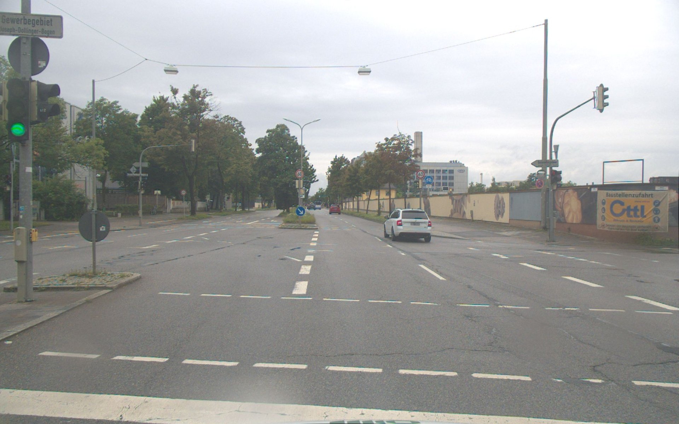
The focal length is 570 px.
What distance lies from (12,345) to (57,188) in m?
44.9

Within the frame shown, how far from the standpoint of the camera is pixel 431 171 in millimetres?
39470

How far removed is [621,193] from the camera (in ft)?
84.3

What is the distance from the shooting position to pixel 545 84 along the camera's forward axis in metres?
32.3

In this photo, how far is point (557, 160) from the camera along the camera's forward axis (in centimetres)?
2650

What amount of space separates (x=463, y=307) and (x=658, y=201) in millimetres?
20294

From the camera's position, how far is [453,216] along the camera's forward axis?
2110 inches

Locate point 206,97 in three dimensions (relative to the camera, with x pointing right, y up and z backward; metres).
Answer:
(-15.16, 11.54, -62.38)

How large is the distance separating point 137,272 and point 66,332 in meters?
5.95

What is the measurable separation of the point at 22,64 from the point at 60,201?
4206 centimetres

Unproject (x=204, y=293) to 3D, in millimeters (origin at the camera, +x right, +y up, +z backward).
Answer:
(-2427, -1398, -9859)

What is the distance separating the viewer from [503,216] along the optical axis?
39.8 meters

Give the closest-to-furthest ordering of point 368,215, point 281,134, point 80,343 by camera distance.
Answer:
point 80,343, point 368,215, point 281,134

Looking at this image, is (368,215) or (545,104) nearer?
(545,104)

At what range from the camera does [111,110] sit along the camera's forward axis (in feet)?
191

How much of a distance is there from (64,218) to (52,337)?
44801 mm

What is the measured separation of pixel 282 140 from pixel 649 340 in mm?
66957

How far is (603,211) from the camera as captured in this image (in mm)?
26641

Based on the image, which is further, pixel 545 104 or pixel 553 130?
pixel 545 104

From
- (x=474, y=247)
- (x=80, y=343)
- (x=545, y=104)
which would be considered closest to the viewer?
(x=80, y=343)

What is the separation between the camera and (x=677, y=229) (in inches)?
987

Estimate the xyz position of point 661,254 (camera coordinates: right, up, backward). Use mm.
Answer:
(11119, -1526, -20053)

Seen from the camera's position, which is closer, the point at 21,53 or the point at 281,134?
the point at 21,53
